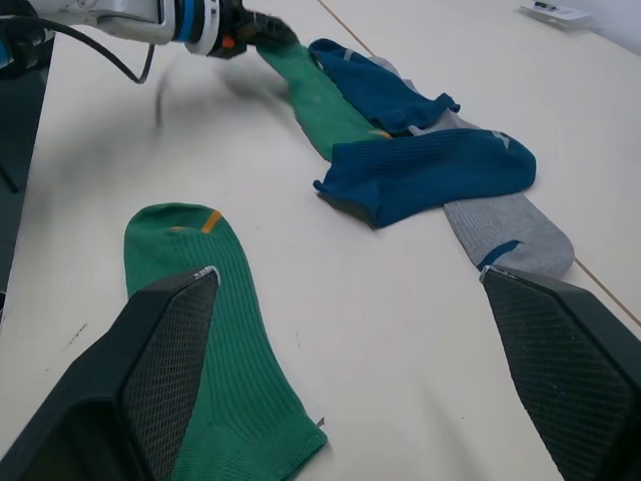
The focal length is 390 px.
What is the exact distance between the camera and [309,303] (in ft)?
0.85

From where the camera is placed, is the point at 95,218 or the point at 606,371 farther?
the point at 95,218

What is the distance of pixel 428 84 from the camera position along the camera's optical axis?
0.47 m

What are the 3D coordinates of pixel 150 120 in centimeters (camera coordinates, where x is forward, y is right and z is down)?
(38.9, -16.9, -11.7)

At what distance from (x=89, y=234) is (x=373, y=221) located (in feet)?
0.69

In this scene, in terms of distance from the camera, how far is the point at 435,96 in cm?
45.7

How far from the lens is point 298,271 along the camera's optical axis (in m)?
0.28

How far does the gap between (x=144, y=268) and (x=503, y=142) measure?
32.4cm

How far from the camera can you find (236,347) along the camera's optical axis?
229 mm

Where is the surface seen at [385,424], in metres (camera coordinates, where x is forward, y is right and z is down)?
(0.210, 0.035, 0.100)

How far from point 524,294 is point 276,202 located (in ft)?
0.83

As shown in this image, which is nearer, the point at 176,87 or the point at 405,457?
the point at 405,457

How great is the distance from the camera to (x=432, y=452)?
202 mm

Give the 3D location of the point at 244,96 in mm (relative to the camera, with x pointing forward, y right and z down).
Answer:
(428, -83, -155)

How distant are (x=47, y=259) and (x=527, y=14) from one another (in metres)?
0.79

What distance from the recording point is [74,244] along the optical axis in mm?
281

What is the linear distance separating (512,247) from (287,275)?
16.5 cm

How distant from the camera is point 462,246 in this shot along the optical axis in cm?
30.2

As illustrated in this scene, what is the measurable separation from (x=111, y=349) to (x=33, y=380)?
20.6 centimetres

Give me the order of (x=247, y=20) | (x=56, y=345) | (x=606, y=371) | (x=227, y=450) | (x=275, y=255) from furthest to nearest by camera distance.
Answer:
(x=247, y=20)
(x=275, y=255)
(x=56, y=345)
(x=227, y=450)
(x=606, y=371)

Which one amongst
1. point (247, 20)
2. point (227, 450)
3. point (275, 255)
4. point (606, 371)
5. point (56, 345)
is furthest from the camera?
point (247, 20)

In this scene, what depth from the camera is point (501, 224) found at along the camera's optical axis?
310 mm

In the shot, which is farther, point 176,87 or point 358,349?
point 176,87
